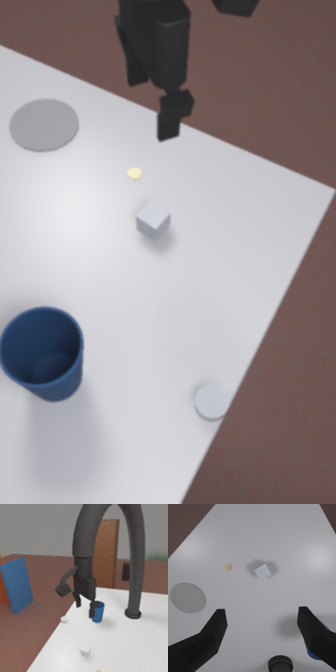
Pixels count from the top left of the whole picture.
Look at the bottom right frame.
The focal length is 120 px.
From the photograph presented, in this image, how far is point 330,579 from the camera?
0.296 meters

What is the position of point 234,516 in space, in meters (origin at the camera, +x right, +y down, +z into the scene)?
(-0.040, -0.159, 0.261)

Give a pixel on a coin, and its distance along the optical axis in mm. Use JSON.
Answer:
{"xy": [227, 567], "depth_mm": 302}

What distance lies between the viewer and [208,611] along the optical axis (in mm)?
360

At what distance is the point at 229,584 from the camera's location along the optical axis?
12.68 inches

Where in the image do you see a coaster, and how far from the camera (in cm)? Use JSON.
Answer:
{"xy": [187, 598], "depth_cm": 34.3}

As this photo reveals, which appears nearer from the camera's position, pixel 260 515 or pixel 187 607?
pixel 260 515

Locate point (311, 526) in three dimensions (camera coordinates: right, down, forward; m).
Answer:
(0.135, -0.141, 0.255)

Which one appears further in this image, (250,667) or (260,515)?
(250,667)

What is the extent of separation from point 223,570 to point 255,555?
91 mm

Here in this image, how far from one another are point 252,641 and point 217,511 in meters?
0.382

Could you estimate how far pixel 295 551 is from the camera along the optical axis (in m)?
0.277

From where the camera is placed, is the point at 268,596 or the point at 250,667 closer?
the point at 268,596

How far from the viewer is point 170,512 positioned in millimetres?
979

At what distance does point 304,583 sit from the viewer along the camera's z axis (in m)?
0.305

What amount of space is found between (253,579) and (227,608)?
11.9 cm

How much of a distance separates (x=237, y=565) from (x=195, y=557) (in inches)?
4.25

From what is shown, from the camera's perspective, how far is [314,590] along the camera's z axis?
310mm

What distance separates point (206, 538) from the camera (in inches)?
11.13
